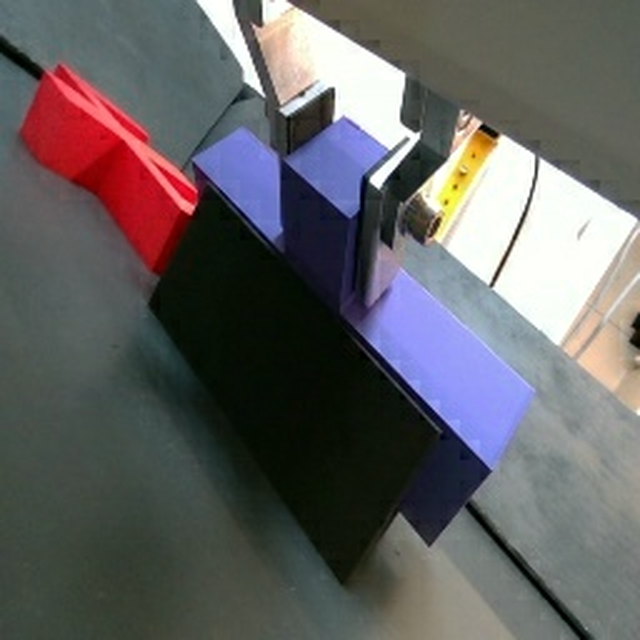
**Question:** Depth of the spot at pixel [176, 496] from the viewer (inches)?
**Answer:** 4.0

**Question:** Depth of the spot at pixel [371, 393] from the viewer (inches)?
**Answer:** 5.1

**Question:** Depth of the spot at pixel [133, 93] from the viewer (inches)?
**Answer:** 16.8

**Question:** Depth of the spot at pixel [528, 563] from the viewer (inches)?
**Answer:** 11.9

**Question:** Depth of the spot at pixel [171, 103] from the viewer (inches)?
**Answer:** 18.8

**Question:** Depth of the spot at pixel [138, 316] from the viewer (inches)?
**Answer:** 6.3

